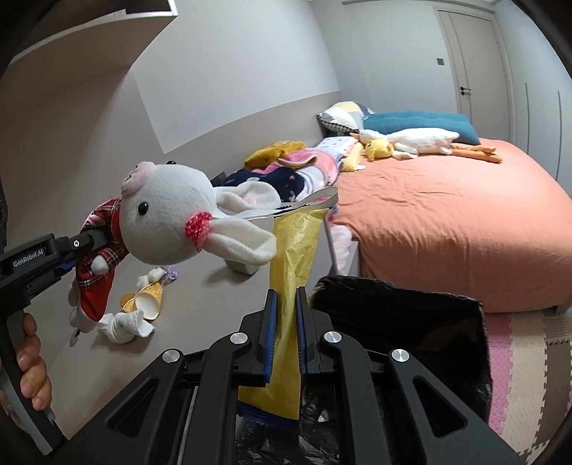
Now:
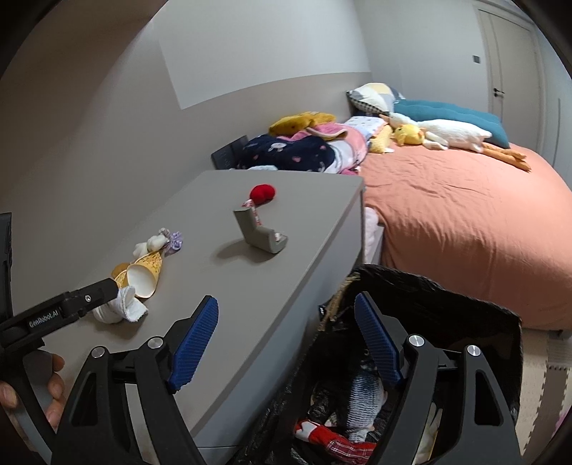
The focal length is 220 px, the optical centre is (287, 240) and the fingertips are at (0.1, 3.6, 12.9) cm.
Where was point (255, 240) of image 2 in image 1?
[235, 266]
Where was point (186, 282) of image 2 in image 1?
[184, 304]
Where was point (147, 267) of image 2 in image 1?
[151, 294]
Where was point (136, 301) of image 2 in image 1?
[144, 322]
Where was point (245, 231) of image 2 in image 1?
[226, 259]
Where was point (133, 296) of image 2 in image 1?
[142, 317]
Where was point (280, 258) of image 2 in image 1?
[256, 278]
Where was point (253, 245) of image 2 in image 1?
[234, 270]
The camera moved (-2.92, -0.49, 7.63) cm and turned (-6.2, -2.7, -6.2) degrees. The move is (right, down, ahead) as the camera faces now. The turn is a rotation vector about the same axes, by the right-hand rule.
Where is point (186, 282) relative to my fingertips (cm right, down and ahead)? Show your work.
Same point in image 1: (184, 304)
Lens distortion: too large to triangulate
Depth ~ 28.4 cm
Right of the camera ~ -14.3 cm
Down from the camera ~ 6.0 cm
From the fingertips = (right, down, depth) - fingertips = (-14.3, 6.0, 28.4) - (0.1, 3.6, 12.9) = (-14.4, 2.4, 15.5) cm
Between the fingers? no
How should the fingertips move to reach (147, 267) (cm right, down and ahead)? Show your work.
Same point in image 1: (151, 294)
Lens distortion: too large to triangulate
Depth ~ 27.1 cm
Right of the camera ~ -20.3 cm
Down from the camera ~ 4.0 cm
From the fingertips = (right, down, depth) - fingertips = (-20.3, 4.0, 27.1) - (0.1, 3.6, 12.9) = (-20.4, 0.4, 14.2) cm
Between the fingers? no
